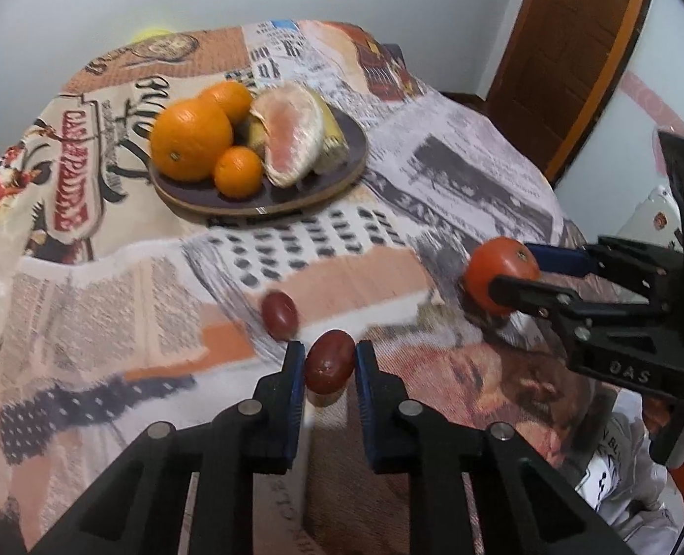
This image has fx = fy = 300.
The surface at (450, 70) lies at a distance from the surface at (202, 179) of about 2089 mm.
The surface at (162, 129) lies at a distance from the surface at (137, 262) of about 96 mm.
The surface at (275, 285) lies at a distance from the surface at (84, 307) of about 134 mm.
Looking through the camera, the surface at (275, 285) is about 179 mm away.
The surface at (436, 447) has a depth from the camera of 63 mm.
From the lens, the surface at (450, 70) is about 1591 mm away.
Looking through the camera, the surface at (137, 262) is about 170 mm away.
